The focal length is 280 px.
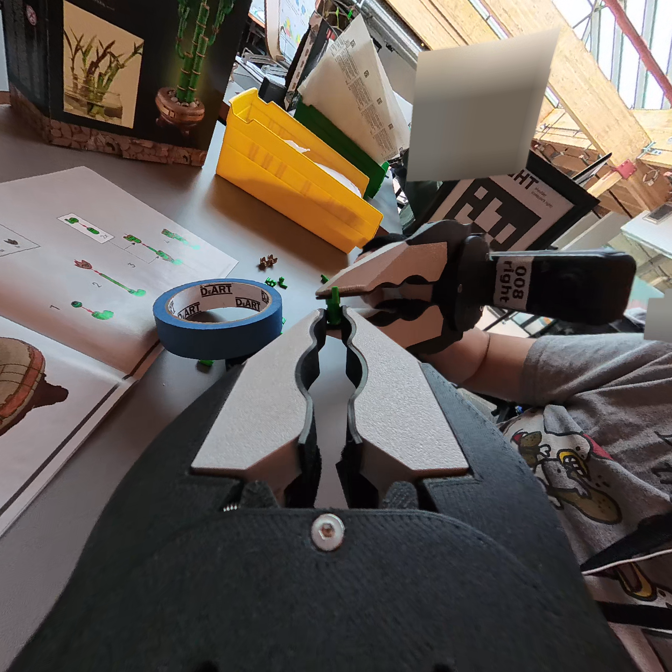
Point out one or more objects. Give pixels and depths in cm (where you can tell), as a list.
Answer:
- yellow bin (291,189): 46.6 cm
- blue tape roll (218,320)
- open instruction booklet (91,261): 23.1 cm
- grey table (232,218): 40.3 cm

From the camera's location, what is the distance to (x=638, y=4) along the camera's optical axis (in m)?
4.180

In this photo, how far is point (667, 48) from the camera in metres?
4.268

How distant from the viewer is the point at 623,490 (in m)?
0.247

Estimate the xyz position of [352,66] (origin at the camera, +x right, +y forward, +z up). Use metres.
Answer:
(0.037, 0.627, 0.599)

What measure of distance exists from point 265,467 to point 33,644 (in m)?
0.040

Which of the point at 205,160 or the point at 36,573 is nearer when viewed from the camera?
the point at 36,573

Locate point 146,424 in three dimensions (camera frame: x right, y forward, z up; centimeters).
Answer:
(-12.4, 18.5, -5.8)

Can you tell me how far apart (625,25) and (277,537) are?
24.113 ft

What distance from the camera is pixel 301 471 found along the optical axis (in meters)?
0.078

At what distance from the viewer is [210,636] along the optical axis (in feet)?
0.130

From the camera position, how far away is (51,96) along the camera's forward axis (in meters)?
0.261

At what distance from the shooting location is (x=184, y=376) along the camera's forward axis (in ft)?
0.720

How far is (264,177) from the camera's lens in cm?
45.5

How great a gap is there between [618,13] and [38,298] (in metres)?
7.296

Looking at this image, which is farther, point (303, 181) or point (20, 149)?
point (303, 181)

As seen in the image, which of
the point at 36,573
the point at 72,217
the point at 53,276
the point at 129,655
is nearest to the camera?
the point at 129,655
